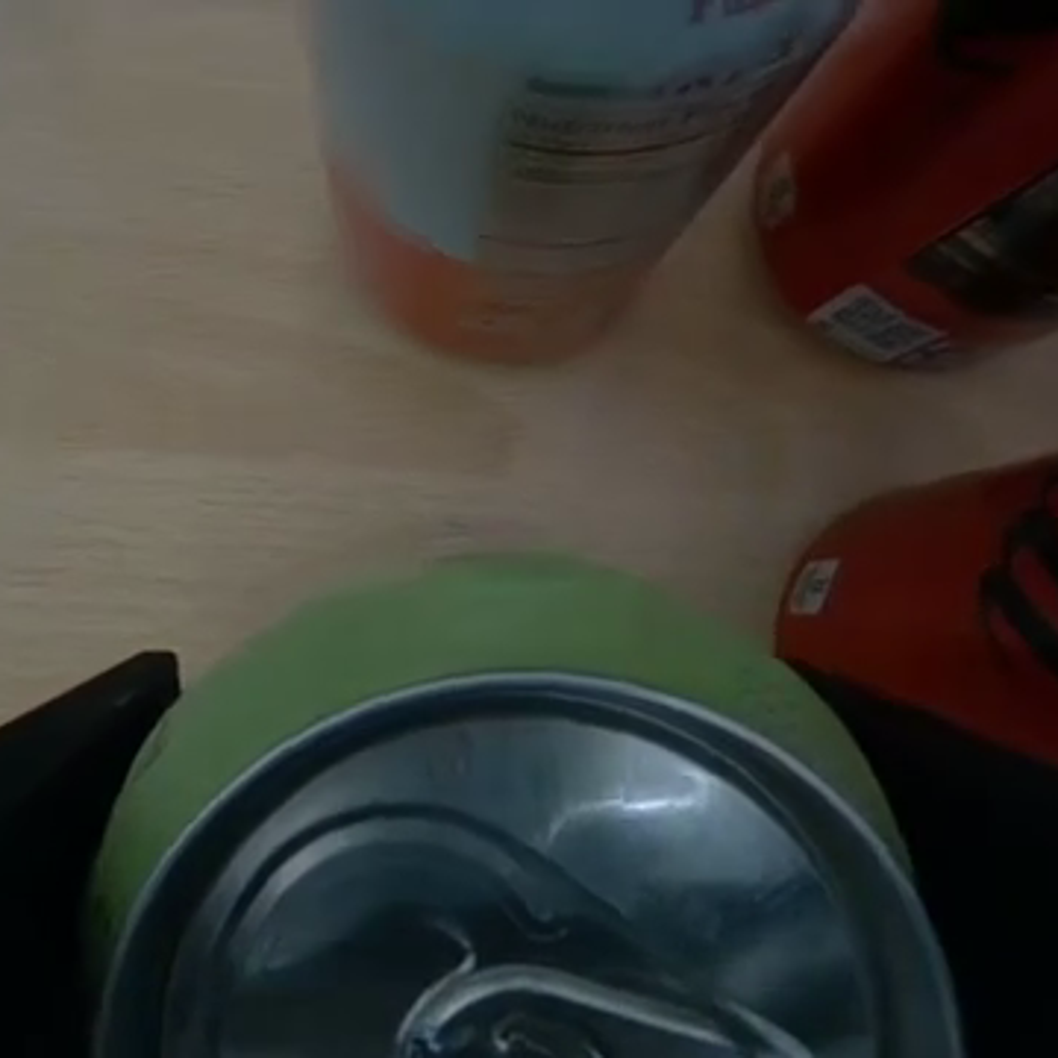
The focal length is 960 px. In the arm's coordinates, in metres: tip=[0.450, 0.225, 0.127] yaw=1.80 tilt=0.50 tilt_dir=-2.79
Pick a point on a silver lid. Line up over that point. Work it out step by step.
Silver lid: at (518, 865)
Spot straight below the gripper: (479, 703)
Gap right in the picture: about 0.002 m
Gap up in the picture: about -0.011 m
Picture right, in the arm's axes = (cos(yaw), sin(yaw)) = (cos(1.80), sin(1.80)) = (-0.227, 0.974)
Picture up, in the arm's axes = (-sin(yaw), cos(yaw)) = (-0.974, -0.227)
Move = gap right * picture right + gap up * picture up = 0.002 * (-0.227, 0.974) + (-0.011) * (-0.974, -0.227) = (0.010, 0.004) m
Goal = tip + move = (0.450, 0.225) + (0.010, 0.004) = (0.460, 0.229) m
Length of the move = sqrt(0.010^2 + 0.004^2) = 0.011 m
Lined up already (within 0.02 m)? 0.011 < 0.02, so yes
